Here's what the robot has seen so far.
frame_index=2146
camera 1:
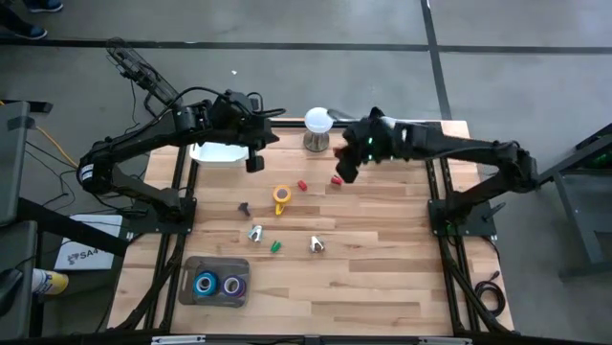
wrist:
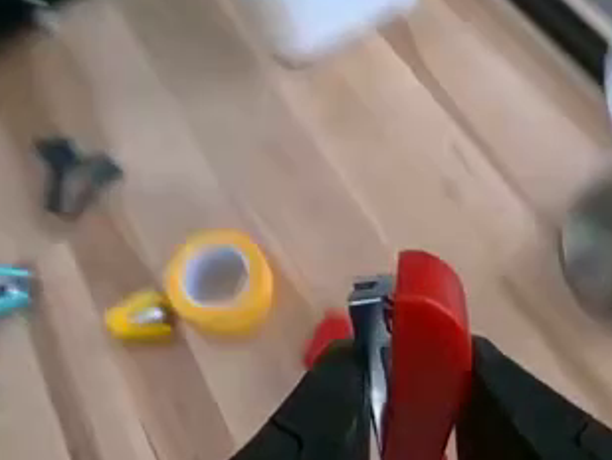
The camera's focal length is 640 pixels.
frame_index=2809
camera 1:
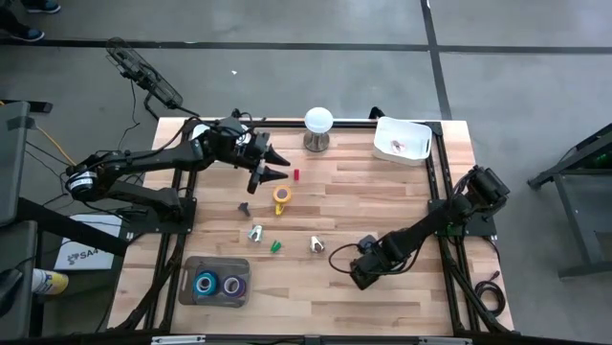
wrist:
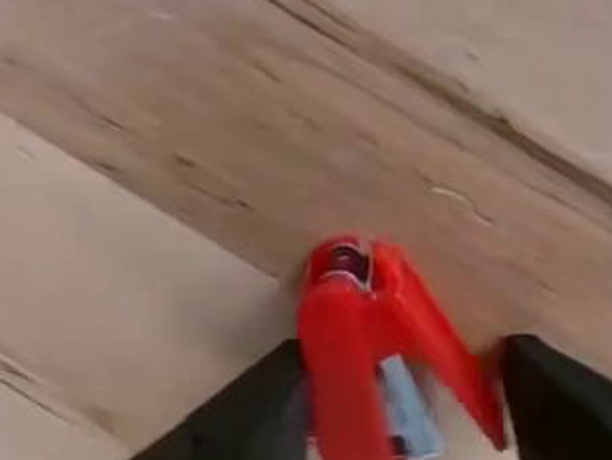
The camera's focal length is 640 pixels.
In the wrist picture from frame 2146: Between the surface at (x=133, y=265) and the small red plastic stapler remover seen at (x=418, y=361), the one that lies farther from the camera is the surface at (x=133, y=265).
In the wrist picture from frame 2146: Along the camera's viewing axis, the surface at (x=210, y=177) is 44 cm out.
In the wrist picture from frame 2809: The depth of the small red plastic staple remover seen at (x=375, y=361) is 9 cm.
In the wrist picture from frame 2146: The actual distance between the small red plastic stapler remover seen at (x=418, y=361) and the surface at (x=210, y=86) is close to 42 cm.
